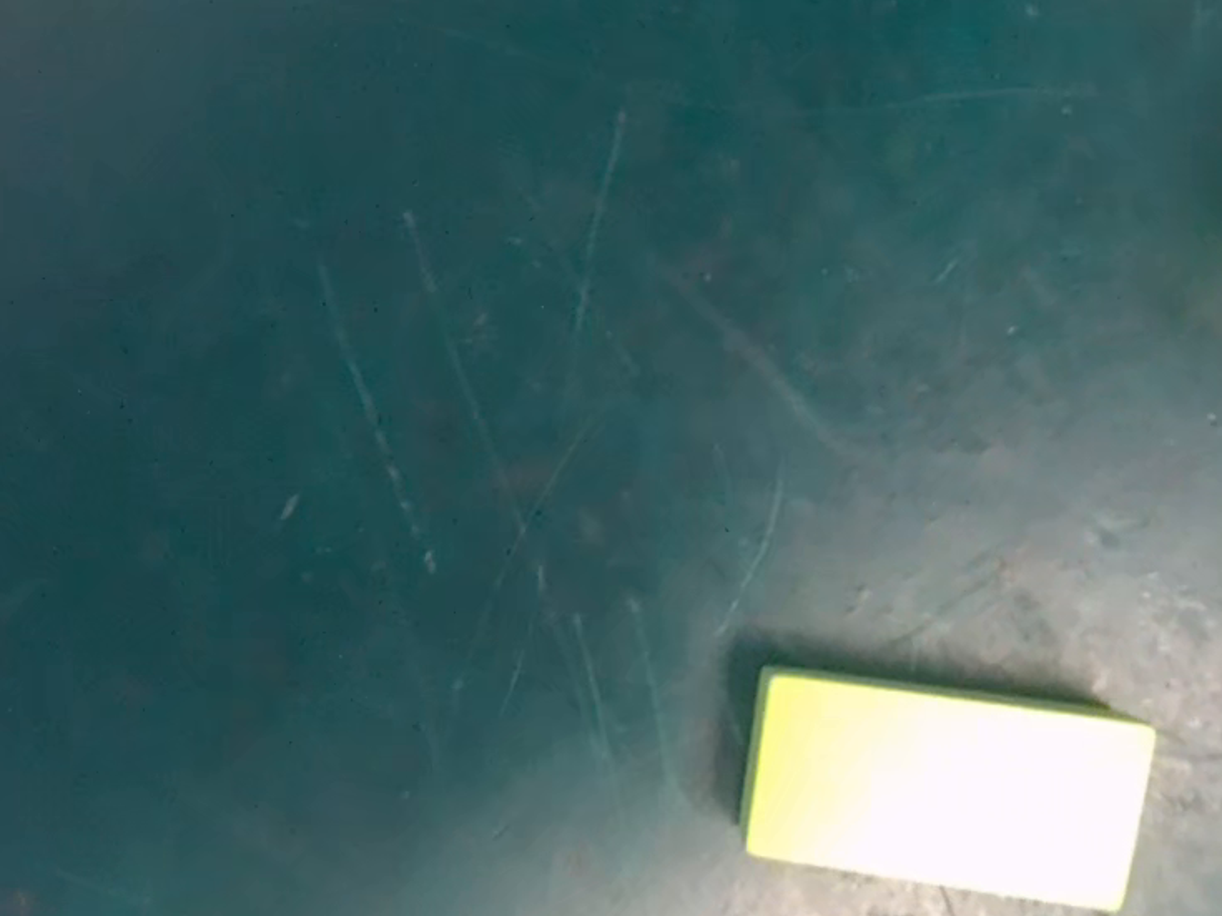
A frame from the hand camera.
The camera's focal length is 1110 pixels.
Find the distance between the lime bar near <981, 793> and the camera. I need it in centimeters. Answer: 15 centimeters.
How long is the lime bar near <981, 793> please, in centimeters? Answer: 5 centimeters.
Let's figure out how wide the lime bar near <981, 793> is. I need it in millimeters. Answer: 25 millimeters.
